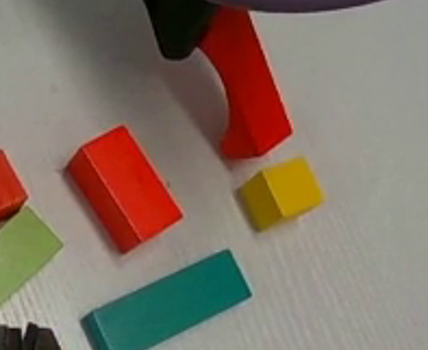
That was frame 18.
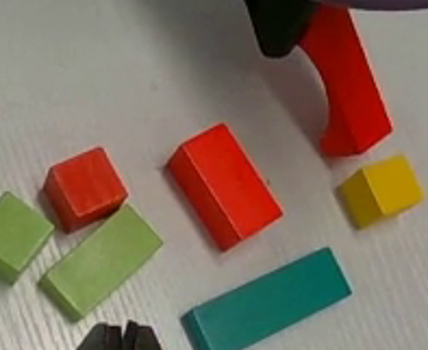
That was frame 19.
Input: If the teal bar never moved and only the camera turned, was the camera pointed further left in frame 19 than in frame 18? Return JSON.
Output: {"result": "yes"}
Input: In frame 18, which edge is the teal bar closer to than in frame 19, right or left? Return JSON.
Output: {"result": "left"}
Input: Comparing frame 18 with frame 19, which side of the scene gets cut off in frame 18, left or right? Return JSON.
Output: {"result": "left"}
